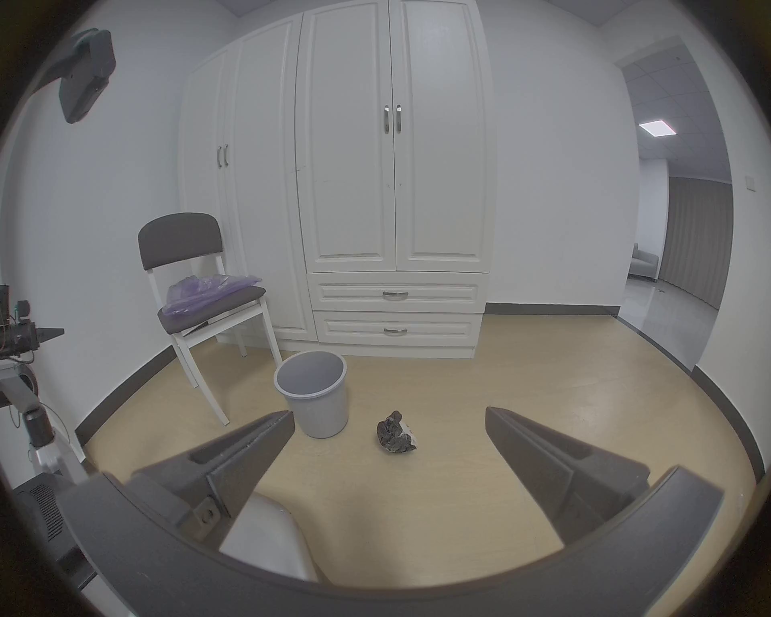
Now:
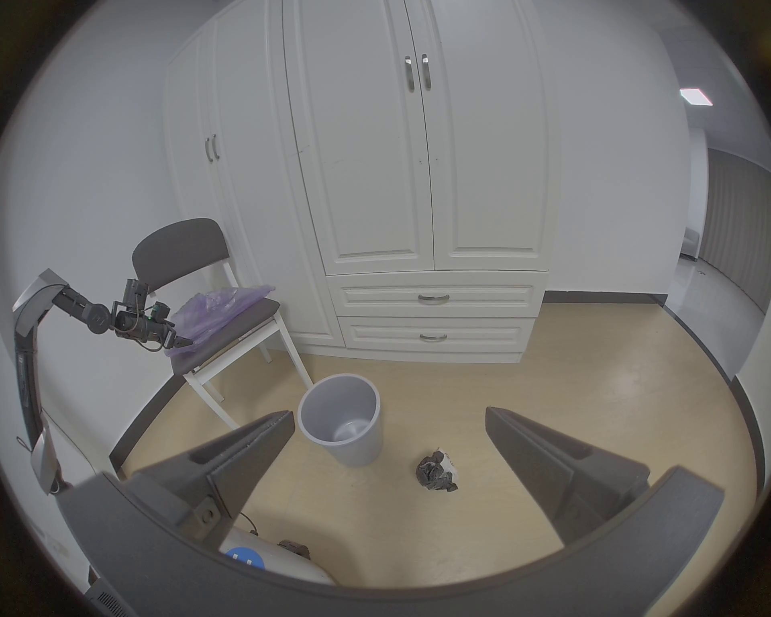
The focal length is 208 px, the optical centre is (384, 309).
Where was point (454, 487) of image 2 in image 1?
[413, 447]
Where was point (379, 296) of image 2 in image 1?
[350, 292]
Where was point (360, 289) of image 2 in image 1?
[335, 285]
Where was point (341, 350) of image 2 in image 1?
[313, 345]
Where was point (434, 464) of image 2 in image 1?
[392, 421]
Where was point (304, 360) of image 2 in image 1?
[281, 351]
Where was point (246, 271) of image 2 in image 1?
[235, 266]
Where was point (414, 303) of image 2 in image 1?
[379, 299]
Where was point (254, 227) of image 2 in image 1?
[249, 227]
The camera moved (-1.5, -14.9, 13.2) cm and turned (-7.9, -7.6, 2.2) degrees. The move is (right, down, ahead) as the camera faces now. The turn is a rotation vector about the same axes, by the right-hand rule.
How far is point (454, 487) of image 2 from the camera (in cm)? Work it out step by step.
In image 1: (413, 447)
Lens distortion: too large to triangulate
Depth by eye ≈ 42.4 cm
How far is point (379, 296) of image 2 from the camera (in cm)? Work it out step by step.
In image 1: (350, 292)
Lens distortion: small
Corrected for the turn = (350, 292) rotated by (7.9, 7.6, -2.2) degrees = (376, 264)
Disparity in y = 264 - 296 = -32 px
Pixels from centre = 264 - 309 = -45 px
Depth = (focal length · move down - pixels from centre · move ahead) / disparity = (208 · (-14.9) - (-45) · 13.2) / (-32) = (-3099.2 - (-594)) / (-32) = -2505.2 / (-32) = 78.3 cm
